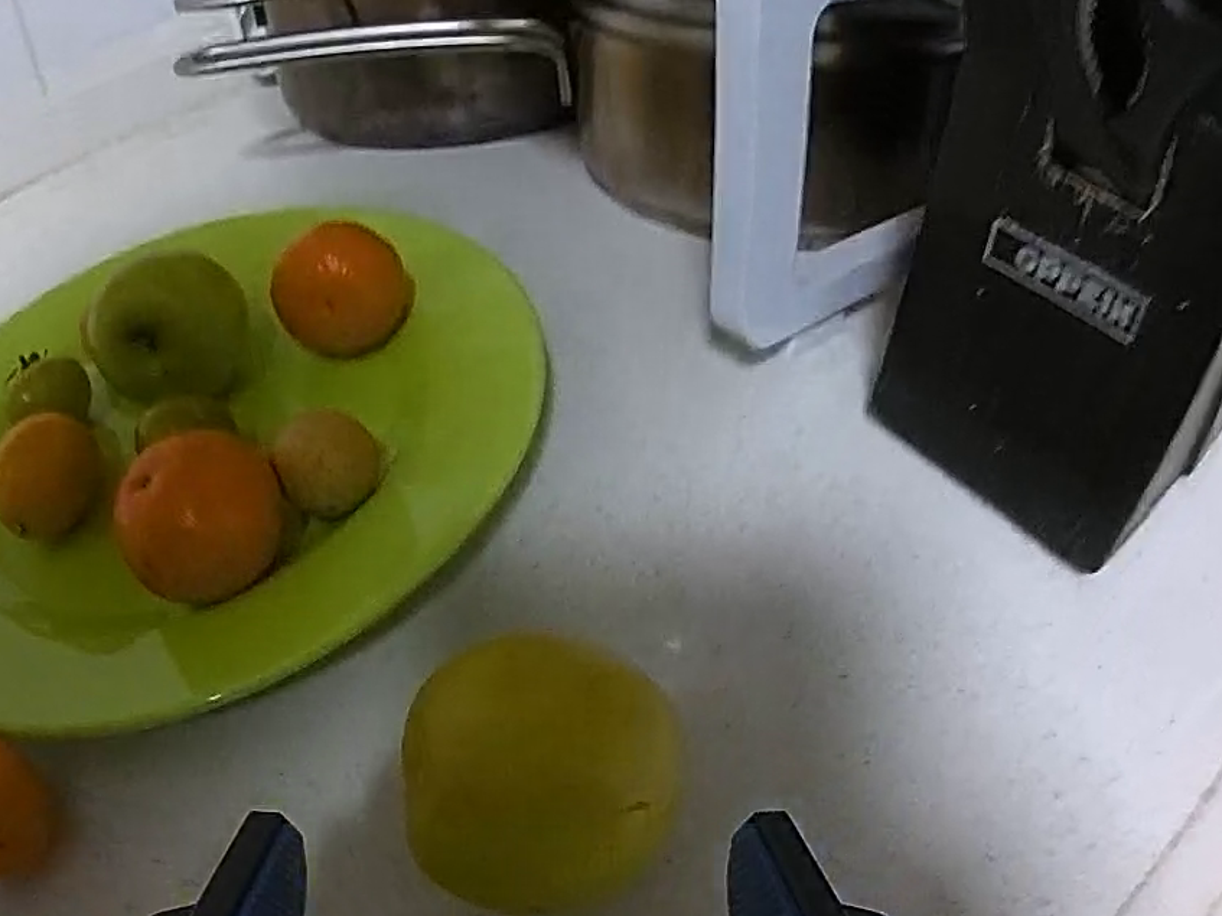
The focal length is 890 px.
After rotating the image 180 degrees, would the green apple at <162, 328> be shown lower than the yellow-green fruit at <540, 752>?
yes
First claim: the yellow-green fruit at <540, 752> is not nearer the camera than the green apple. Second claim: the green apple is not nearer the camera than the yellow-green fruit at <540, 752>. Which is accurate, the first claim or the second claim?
the second claim
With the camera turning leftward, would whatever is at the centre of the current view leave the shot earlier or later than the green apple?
earlier
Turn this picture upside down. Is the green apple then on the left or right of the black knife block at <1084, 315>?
right
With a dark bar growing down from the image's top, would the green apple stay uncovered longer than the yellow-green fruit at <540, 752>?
no
